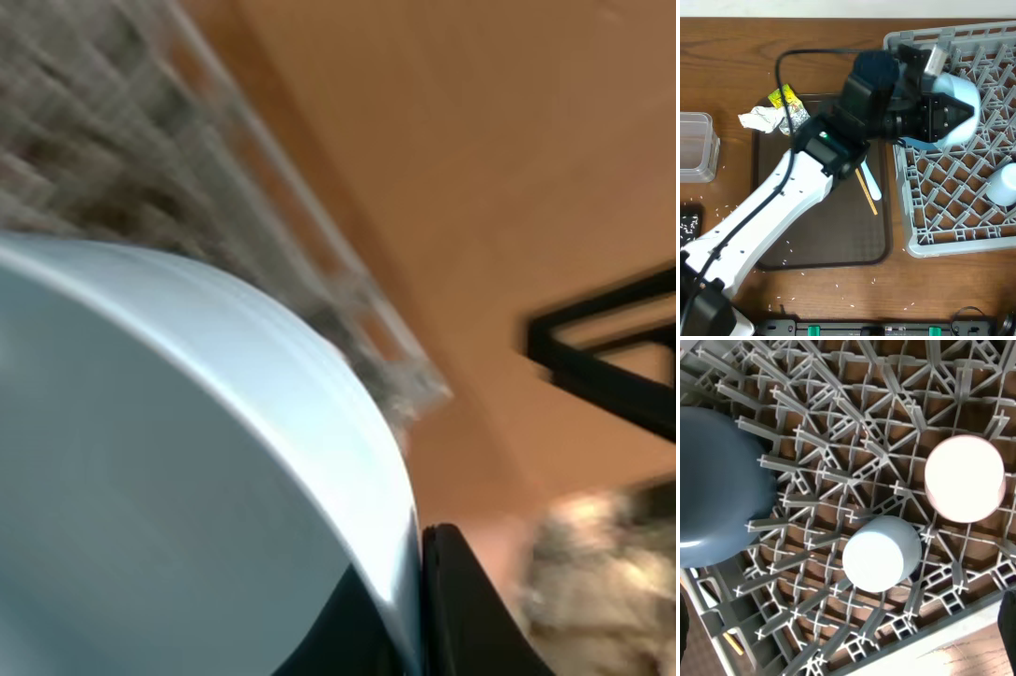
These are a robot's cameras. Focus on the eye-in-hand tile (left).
The camera sees the spot at (294, 276) at a depth of 551 millimeters.
The camera is separated from the bowl at pixel (77, 432) by 132 millimeters.
The spot at (4, 205) appears at a camera distance of 428 millimeters.
Out of the spot at (390, 500) and the spot at (509, 322), the one further from the camera is the spot at (509, 322).
When the spot at (130, 607) and the spot at (381, 377) are compared by camera distance, the farther is the spot at (381, 377).
Looking through the camera, the spot at (128, 162) is about 514 millimeters away.
The Euclidean distance from the spot at (4, 205) to the spot at (128, 162) measures 114 millimeters.
